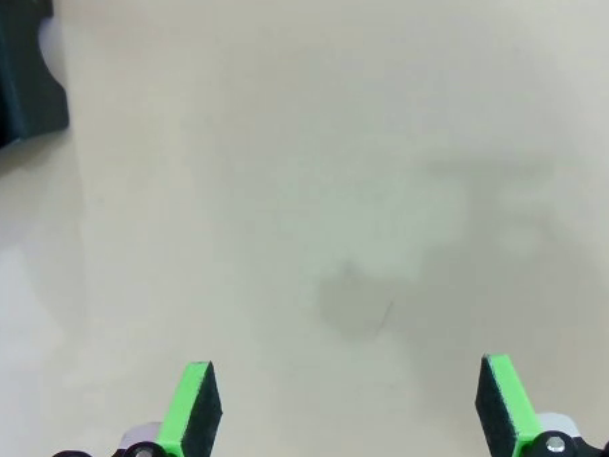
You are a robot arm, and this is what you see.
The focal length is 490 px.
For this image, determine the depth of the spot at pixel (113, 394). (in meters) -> 0.38 m
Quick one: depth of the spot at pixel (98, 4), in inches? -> 15 in
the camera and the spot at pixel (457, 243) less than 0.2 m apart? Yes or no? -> no
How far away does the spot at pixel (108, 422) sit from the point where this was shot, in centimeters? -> 38 cm
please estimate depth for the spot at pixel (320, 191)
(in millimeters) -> 340 mm
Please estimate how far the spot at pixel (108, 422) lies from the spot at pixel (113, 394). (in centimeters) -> 3 cm
